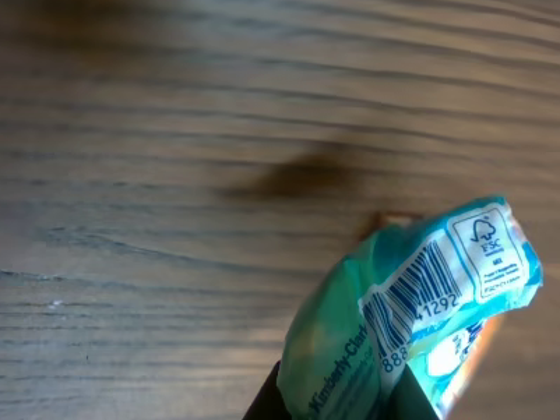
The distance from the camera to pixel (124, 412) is 162 mm.
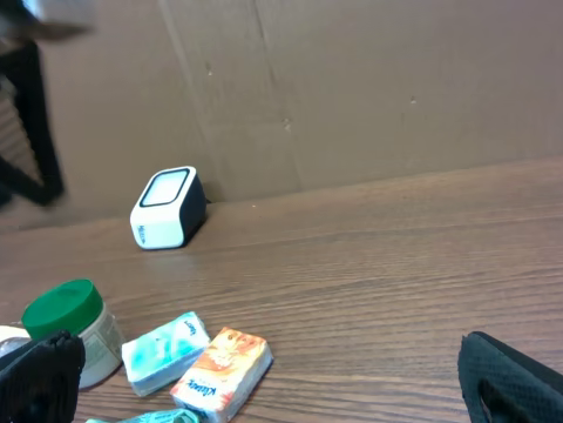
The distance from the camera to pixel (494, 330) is 307 mm.
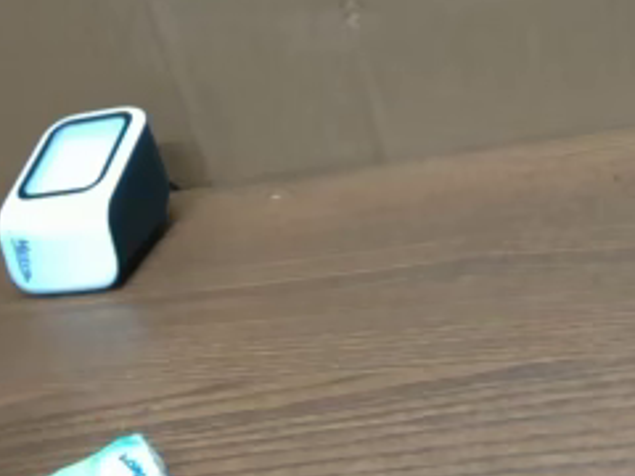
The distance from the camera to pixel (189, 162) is 707 mm.
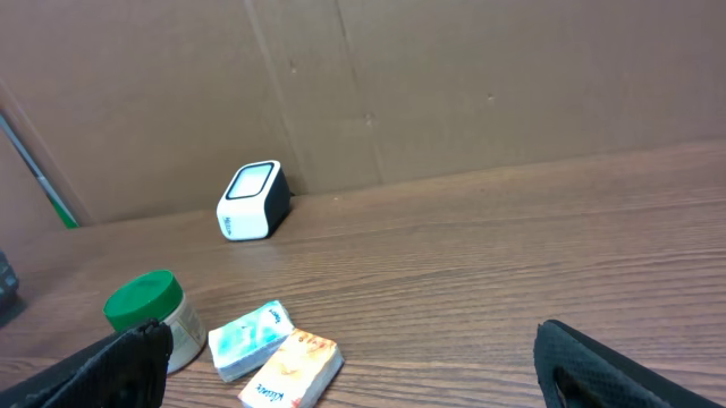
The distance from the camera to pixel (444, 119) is 584 mm.
